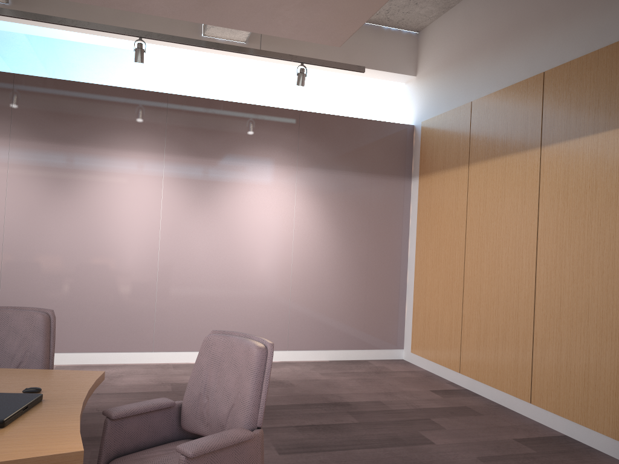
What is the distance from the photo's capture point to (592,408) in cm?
403

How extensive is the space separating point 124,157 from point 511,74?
162 inches

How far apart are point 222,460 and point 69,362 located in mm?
4256

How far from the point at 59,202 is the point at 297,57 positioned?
9.66ft

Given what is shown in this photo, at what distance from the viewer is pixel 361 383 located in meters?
5.57

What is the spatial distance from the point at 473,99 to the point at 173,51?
353 cm

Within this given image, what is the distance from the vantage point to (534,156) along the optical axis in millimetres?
4781

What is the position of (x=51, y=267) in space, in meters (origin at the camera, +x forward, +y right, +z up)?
(5.68, -2.74, -0.37)

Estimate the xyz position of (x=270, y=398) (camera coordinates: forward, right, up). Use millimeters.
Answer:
(4861, -354, -1510)

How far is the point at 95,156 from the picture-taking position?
582cm

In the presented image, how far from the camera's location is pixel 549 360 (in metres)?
4.47

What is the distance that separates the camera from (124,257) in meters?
5.90

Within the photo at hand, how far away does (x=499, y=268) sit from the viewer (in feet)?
17.0

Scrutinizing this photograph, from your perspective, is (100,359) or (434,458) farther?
(100,359)

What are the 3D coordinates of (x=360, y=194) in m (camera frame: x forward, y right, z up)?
(6.75, 0.64, 0.48)

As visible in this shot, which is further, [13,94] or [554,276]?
[13,94]

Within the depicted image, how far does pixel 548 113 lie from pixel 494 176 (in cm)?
85

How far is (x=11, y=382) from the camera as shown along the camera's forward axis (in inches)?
90.6

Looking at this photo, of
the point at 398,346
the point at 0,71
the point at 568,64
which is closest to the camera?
the point at 568,64

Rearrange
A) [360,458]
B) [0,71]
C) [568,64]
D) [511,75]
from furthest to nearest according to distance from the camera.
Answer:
[0,71] → [511,75] → [568,64] → [360,458]

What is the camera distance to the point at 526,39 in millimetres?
4980

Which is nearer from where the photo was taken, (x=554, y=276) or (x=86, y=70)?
(x=554, y=276)

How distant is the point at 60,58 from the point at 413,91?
169 inches
